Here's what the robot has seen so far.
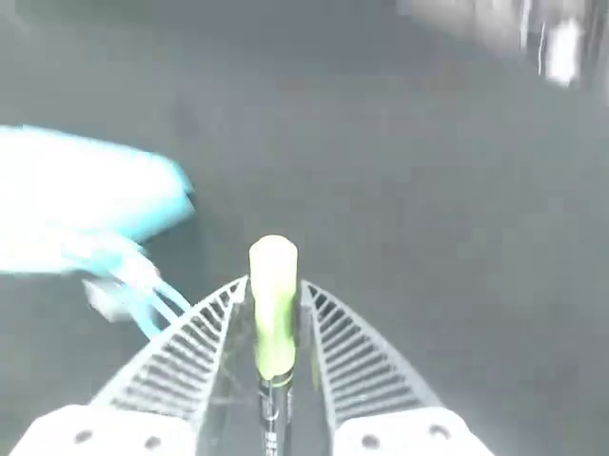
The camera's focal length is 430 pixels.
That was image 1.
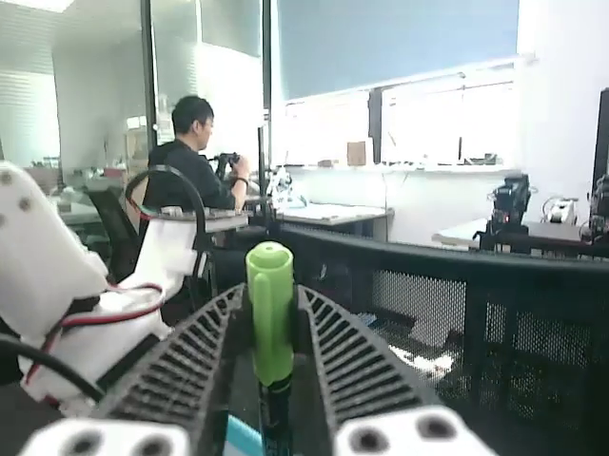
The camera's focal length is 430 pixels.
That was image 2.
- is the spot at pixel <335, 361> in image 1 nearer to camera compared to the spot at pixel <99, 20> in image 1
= Yes.
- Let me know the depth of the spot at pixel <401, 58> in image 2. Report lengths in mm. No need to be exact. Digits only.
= 2650
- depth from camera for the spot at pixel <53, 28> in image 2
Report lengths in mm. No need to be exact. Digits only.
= 2477
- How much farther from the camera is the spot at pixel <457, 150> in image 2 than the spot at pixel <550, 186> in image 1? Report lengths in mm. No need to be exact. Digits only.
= 2135
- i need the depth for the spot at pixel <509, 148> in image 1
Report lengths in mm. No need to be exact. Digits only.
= 376
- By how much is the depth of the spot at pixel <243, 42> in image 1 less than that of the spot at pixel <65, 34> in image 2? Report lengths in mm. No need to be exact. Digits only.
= 2109
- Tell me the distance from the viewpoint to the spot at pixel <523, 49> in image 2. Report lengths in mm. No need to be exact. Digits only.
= 2173
